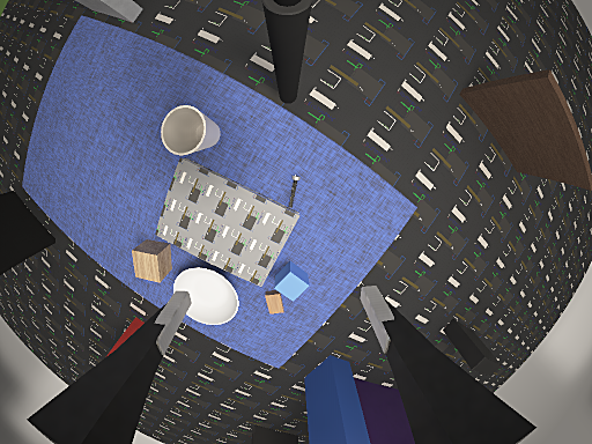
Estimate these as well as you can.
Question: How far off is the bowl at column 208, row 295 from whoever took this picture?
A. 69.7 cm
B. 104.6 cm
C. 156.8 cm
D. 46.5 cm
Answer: D

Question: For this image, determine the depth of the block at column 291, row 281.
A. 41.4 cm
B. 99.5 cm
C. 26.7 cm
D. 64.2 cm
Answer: A

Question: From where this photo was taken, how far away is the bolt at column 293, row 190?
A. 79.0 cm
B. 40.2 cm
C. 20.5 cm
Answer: B

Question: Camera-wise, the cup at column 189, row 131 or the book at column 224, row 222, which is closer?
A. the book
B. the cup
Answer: B

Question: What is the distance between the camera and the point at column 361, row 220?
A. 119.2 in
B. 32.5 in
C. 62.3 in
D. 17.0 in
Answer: D

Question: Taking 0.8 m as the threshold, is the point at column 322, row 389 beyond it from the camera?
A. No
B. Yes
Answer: B

